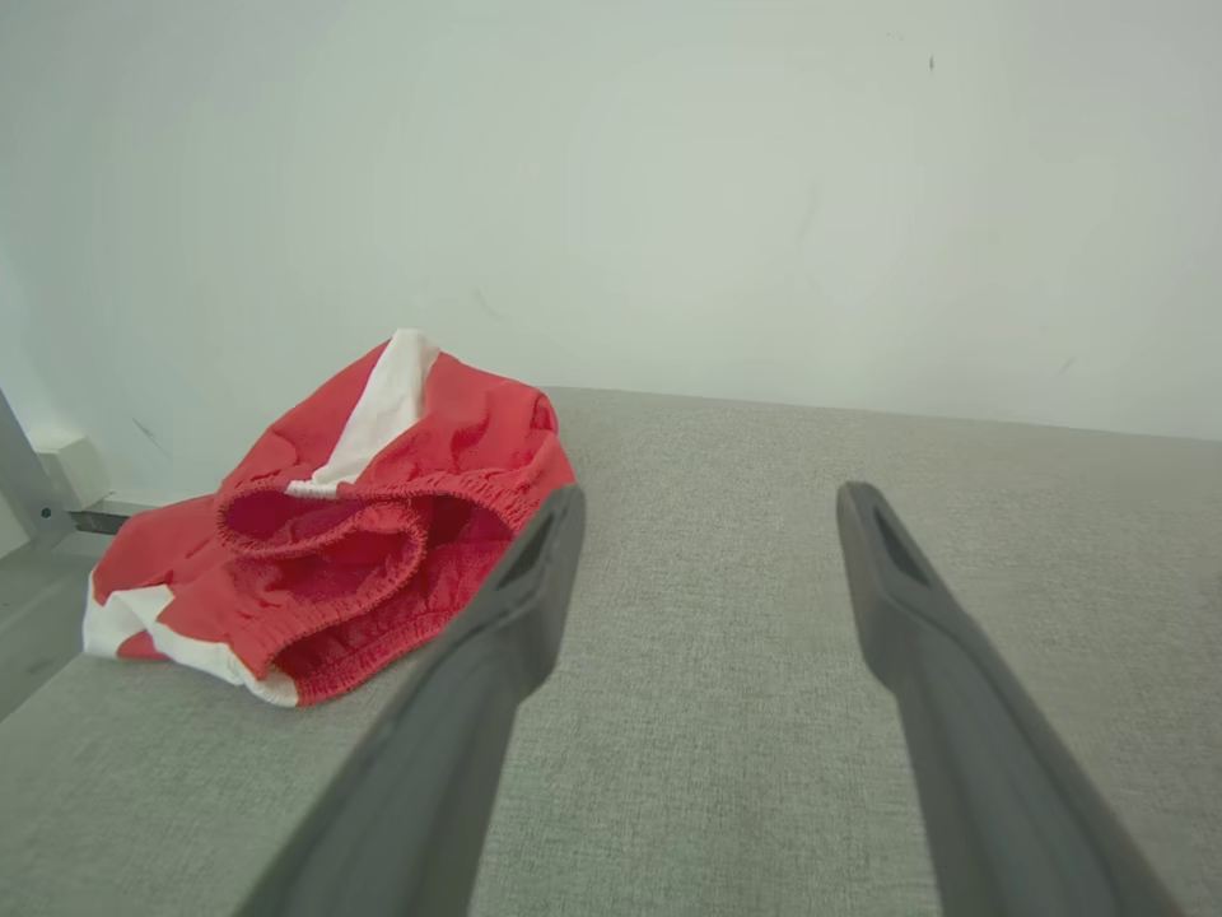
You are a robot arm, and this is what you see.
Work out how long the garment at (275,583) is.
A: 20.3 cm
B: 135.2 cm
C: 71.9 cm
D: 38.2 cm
A
